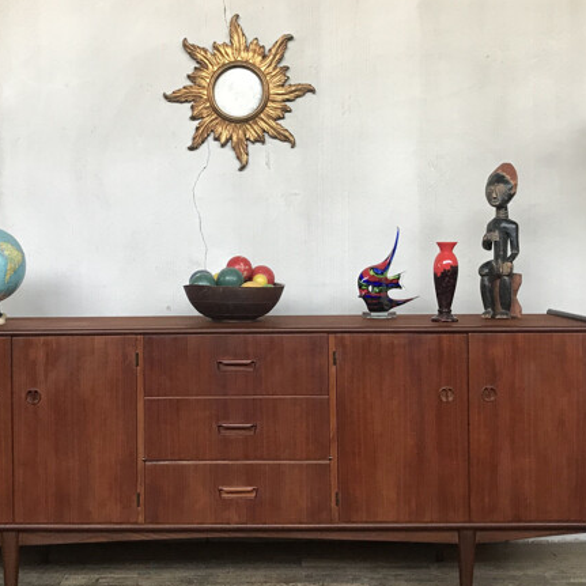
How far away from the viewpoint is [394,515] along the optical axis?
3001 millimetres

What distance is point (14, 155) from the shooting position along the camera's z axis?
3615 millimetres

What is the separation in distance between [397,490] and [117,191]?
5.59ft

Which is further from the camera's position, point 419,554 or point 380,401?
point 419,554

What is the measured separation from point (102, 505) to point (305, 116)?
1789mm

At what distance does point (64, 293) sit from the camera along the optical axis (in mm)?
3651

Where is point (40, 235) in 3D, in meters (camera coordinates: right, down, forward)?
(-1.09, -0.25, 3.63)

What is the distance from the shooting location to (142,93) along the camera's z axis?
362 cm

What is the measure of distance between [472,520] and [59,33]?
2.56 metres

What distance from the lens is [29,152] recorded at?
3.61 meters

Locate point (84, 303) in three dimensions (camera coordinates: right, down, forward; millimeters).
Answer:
(-898, 47, 3658)

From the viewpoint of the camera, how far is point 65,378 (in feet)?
9.69

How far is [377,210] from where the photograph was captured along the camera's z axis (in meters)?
3.67

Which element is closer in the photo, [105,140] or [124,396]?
[124,396]

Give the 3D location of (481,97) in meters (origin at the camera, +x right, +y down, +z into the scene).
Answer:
(0.80, -0.84, 3.67)

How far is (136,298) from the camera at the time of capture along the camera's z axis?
144 inches

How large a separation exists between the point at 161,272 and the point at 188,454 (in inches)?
37.9

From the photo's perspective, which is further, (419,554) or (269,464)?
(419,554)

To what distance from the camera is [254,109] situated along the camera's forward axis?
3615mm

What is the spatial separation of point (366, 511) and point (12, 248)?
5.22 feet

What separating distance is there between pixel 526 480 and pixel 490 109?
5.17 ft
